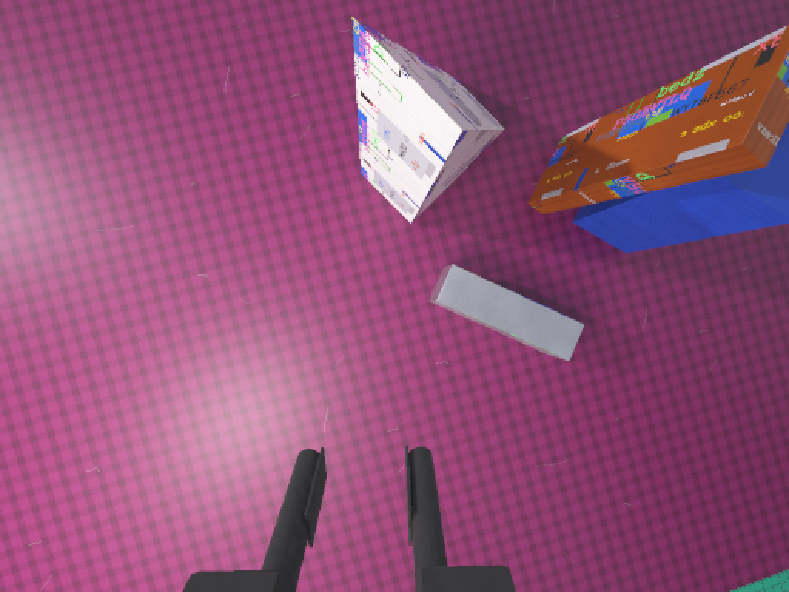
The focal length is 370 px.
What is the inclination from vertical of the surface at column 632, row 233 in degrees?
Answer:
0 deg
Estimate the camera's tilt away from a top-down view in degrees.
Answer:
4 deg
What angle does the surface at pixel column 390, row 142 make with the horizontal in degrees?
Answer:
90 deg
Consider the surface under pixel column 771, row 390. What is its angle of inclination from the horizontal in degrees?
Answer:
0 deg
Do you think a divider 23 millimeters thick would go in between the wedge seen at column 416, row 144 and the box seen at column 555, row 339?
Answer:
yes
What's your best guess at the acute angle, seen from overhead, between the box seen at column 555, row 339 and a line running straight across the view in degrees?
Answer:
24 deg
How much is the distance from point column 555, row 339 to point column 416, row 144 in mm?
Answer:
189 millimeters
